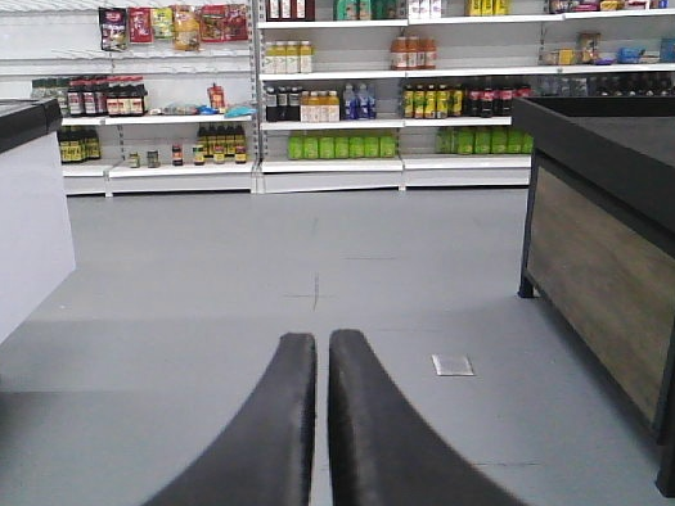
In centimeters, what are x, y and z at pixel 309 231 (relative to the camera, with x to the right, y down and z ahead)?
(-14.7, -10.8, 321.9)

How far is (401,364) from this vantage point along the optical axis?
2010 mm

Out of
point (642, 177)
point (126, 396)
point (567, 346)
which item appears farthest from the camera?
point (567, 346)

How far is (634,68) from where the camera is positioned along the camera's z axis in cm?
377.8

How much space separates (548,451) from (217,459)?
5.580ft

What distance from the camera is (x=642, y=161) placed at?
1.302 meters

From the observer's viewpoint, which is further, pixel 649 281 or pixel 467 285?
pixel 467 285

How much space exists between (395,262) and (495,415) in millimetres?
1142

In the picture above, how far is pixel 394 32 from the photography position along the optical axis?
156.13 inches

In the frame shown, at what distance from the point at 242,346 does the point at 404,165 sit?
2107 mm

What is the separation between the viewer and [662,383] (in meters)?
1.447

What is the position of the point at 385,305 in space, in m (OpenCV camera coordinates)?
(0.177, 0.196, 2.416)

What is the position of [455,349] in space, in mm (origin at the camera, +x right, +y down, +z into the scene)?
(380, 313, 2094)

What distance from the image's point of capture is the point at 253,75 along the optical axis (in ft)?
13.263

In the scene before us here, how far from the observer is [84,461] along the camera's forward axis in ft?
5.209

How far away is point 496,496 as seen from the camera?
0.069 meters

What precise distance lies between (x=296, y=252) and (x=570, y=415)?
1502mm

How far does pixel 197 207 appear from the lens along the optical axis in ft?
11.978

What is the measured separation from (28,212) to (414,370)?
46.53 inches

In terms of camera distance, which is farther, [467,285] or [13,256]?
[467,285]

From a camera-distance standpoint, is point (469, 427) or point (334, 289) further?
point (334, 289)

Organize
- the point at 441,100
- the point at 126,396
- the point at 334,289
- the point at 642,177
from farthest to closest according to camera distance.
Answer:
the point at 441,100
the point at 334,289
the point at 126,396
the point at 642,177

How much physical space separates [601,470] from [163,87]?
3.427 m
